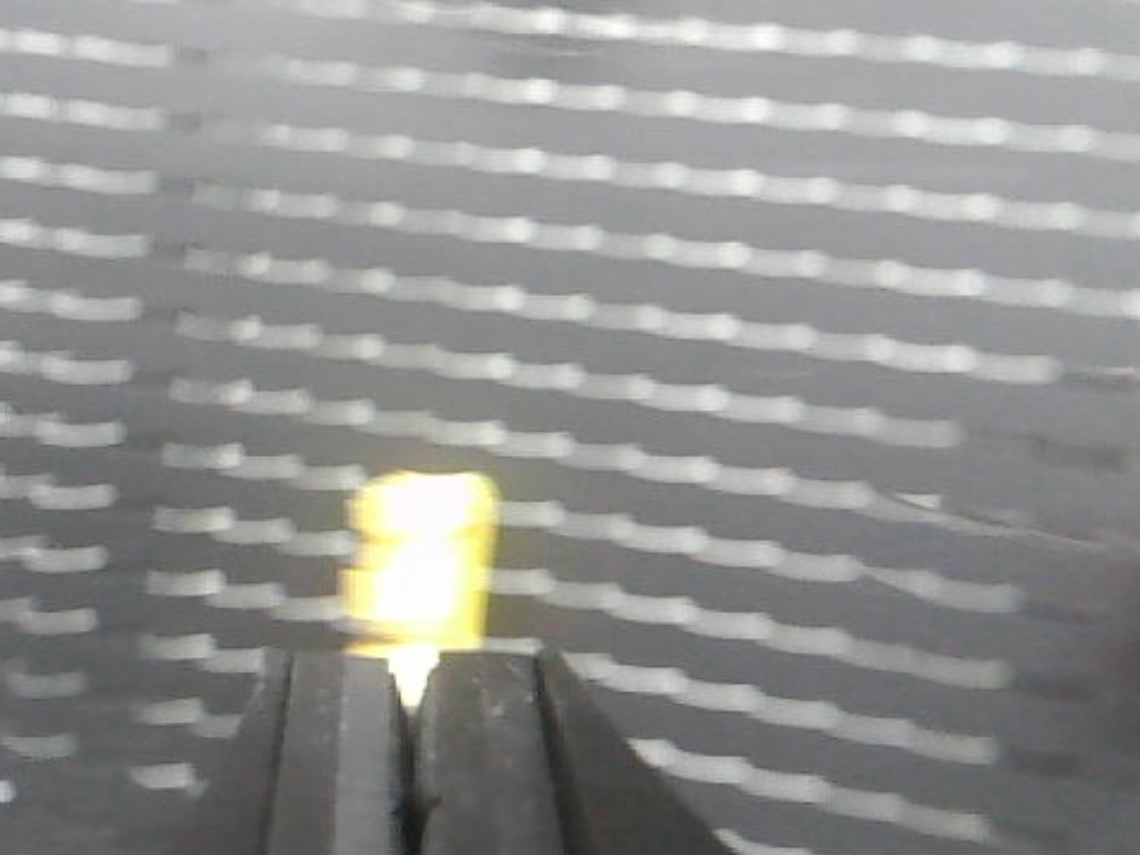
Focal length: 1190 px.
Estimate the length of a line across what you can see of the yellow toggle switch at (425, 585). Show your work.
Actual size ≈ 3.7 cm
Edge pixels: (343, 576), (489, 592)
Apparent size = sqrt((489 - 343)^2 + (592 - 576)^2) = 147 px
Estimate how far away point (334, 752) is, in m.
0.094
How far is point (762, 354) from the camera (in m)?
0.269
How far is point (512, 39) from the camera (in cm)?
28.6
